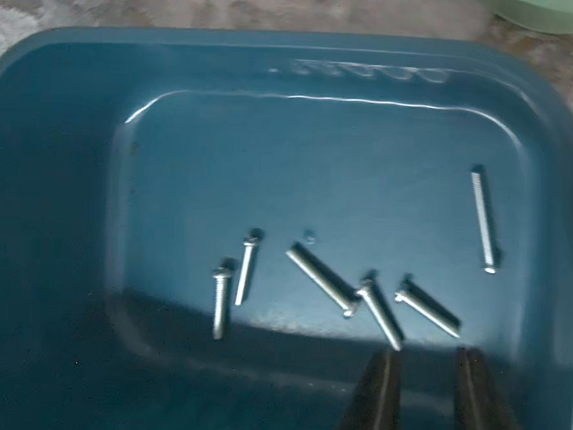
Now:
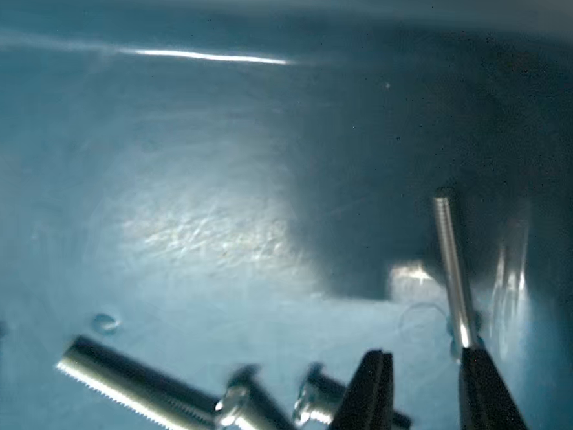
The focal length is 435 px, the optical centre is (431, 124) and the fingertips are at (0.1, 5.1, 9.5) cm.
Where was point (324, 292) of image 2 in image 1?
[415, 228]
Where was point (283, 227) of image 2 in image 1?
[396, 190]
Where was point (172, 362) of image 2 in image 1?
[336, 264]
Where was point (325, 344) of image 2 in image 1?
[413, 260]
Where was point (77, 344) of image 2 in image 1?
[296, 245]
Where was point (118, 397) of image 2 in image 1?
[310, 275]
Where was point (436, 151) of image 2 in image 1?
[472, 151]
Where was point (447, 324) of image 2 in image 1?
[480, 254]
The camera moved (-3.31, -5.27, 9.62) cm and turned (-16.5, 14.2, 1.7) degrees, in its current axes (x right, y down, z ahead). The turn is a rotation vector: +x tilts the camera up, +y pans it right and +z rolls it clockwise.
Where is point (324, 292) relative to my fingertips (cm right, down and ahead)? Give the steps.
Match in image 1: (415, 228)
Lens distortion: small
With the camera's turn undone = (415, 228) rotated by (16.5, -14.2, -1.7) degrees = (306, 104)
Shift in y = 104 - 292 = -188 px
Pixels from centre = 104 - 124 = -20 px
Depth = (focal length · move down - pixels from centre · move ahead) / shift = (435 · (-5.27) - (-20) · 9.62) / (-188) = (-2292.45 - (-192.4)) / (-188) = -2100.05 / (-188) = 11.2 cm
Right of the camera ≈ -2.8 cm
Down from the camera ≈ 4.0 cm
From the fingertips = (right, down, depth) - fingertips = (-2.8, 4.0, 11.2) - (0.1, 5.1, 9.5) = (-2.9, -1.1, 1.7) cm
Between the fingers? no
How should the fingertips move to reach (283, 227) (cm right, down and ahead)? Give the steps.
Match in image 1: (396, 190)
Lens distortion: small
With the camera's turn undone = (396, 190) rotated by (16.5, -14.2, -1.7) degrees = (283, 66)
Shift in y = 66 - 227 = -161 px
Pixels from centre = 66 - 124 = -58 px
Depth = (focal length · move down - pixels from centre · move ahead) / shift = (435 · (-5.27) - (-58) · 9.62) / (-161) = (-2292.45 - (-557.96)) / (-161) = -1734.49 / (-161) = 10.8 cm
Right of the camera = (x - centre x) · depth / focal length = (283 - 431) · 10.8 / 435 = -3.7 cm
Down from the camera = (y - centre y) · depth / focal length = (227 - 124) · 10.8 / 435 = 2.6 cm
From the fingertips = (right, down, depth) - fingertips = (-3.7, 2.6, 10.8) - (0.1, 5.1, 9.5) = (-3.8, -2.5, 1.3) cm
Between the fingers? no
